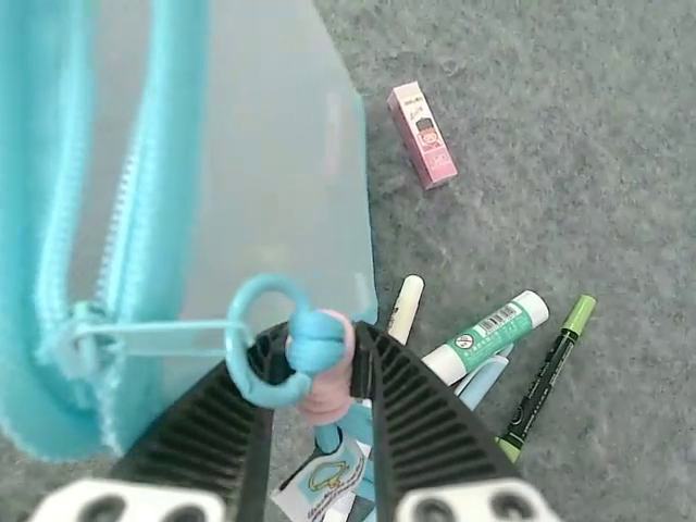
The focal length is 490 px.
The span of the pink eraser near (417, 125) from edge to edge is 2 centimetres.
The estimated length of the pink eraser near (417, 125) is 6 centimetres.
